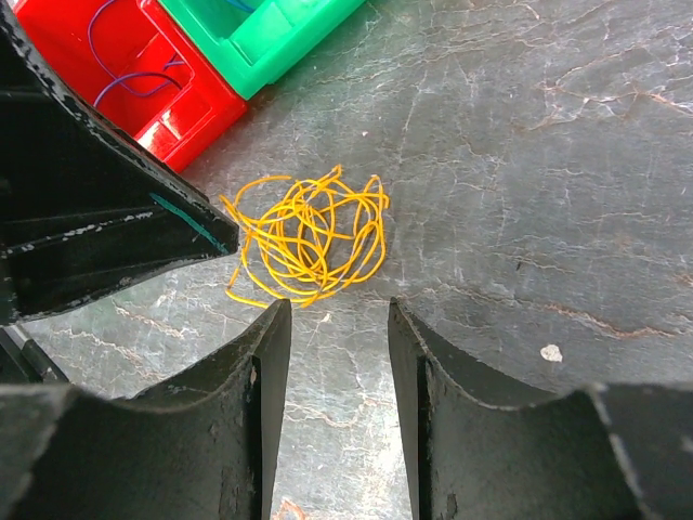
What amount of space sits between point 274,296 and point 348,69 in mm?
131

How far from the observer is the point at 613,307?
0.15 meters

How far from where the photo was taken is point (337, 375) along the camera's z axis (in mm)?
194

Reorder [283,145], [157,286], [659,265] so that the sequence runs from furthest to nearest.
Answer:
[157,286] > [283,145] > [659,265]

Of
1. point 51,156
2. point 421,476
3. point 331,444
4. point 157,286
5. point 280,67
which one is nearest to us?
point 421,476

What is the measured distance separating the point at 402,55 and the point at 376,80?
0.058ft

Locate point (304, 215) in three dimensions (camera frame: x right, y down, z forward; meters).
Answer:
(-0.021, -0.024, 0.224)

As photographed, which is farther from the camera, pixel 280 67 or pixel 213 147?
pixel 213 147

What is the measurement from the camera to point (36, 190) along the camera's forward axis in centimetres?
11.7

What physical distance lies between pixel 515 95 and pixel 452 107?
28mm

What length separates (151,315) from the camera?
26.9 cm

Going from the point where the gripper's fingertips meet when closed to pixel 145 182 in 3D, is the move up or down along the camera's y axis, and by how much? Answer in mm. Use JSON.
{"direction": "up", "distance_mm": 43}

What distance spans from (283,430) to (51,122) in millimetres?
156

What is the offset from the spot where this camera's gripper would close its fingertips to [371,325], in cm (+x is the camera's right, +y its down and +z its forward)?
(1.5, 1.1, 4.2)

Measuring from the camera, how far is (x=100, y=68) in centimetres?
33.5

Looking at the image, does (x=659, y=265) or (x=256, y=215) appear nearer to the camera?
(x=659, y=265)

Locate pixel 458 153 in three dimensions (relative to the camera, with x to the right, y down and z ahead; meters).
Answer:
(0.051, -0.048, 0.190)

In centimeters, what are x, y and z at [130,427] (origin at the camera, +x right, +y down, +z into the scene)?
(-2.2, 1.7, 4.3)

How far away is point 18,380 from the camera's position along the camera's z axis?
313 millimetres

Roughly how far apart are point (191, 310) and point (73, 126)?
15.4 centimetres

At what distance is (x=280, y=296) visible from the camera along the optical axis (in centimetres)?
22.0

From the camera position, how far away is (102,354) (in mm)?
285

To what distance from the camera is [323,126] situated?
0.768ft

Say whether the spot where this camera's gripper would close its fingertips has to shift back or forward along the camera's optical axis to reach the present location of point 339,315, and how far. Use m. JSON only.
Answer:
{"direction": "forward", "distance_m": 0.051}

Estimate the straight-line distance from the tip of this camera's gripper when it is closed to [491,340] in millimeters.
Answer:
62

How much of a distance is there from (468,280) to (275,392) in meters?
0.10

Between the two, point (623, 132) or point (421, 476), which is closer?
point (421, 476)
